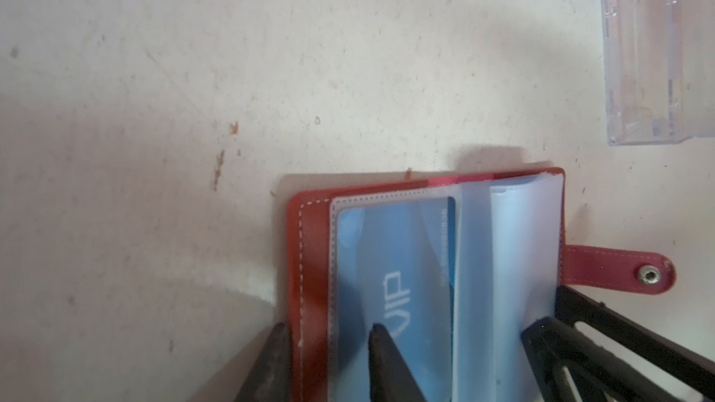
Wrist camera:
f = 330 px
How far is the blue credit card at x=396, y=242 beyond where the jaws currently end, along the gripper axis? 24 millimetres
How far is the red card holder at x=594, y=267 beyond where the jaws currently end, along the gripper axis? 66 millimetres
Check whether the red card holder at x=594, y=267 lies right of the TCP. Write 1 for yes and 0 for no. 1
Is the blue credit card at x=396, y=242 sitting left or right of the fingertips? right
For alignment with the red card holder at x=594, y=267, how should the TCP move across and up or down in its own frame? right by 140 millimetres, then down by 36 millimetres
